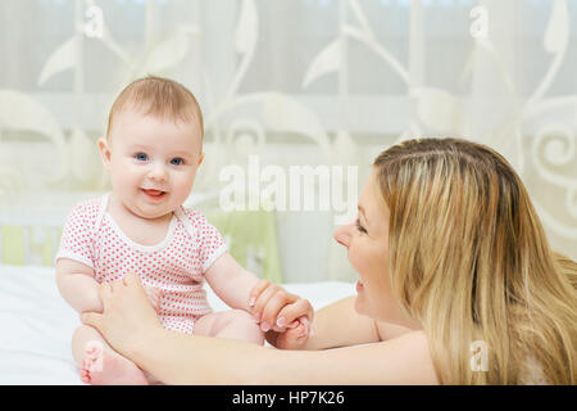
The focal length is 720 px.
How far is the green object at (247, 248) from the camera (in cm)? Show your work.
Endpoints: (207, 219), (275, 219)
Actual span ≈ 20.8 cm
Span in the image = 275 - 207 = 68 px
Depth = focal length * actual span / span in the image = 720 * 20.8 / 68 = 220.2 cm
